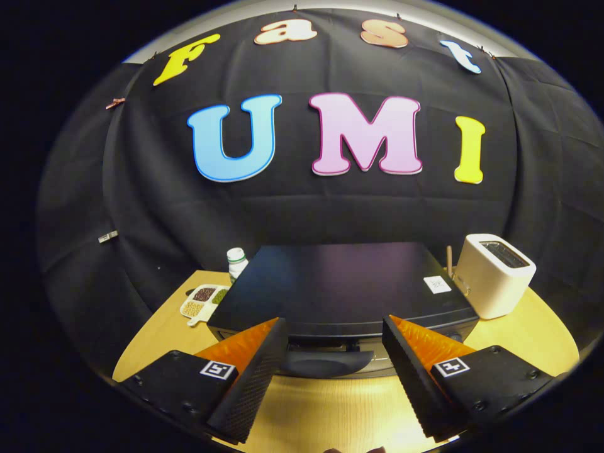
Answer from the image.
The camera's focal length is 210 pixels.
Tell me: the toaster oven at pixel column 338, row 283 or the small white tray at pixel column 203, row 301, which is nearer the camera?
The toaster oven.
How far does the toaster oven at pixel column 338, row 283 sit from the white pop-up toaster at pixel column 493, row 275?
About 34.6 cm.
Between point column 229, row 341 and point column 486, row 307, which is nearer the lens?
Point column 229, row 341.
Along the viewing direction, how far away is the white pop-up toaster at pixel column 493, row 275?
About 27.9 cm.
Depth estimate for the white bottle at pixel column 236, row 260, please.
About 38.1 cm.
